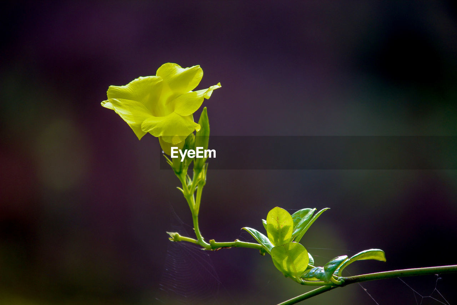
Input: I want to know how far the green leaf at (364, 256) is from the camera. (in cm)
Output: Roughly 16.0 cm.
Input: What's the length of the vector from the yellow petal at (170, 127) to the green leaf at (364, 256)? (in cm)
Output: Roughly 9.8 cm.
Input: Checking: how far is the green bud at (202, 138) from my camera right now? (in cm)
Output: Roughly 18.9 cm.
Input: Tell me the distance from the viewpoint to the yellow petal at (170, 127). (in cm)
Output: Roughly 16.8 cm.
Input: What's the camera depth reading for the point at (279, 227)? (in cm)
Output: Roughly 16.3 cm.
Input: I need the actual distance from the point at (157, 129) to the green bud at (202, 138), not the on-screen one. (in cm)
Output: Roughly 2.9 cm.
Input: how far away is the point at (157, 129) from the camera in this shot
(in cm)
Output: Roughly 16.6 cm.
Input: The point at (142, 100) is less than 40 cm from camera, true?
Output: Yep.
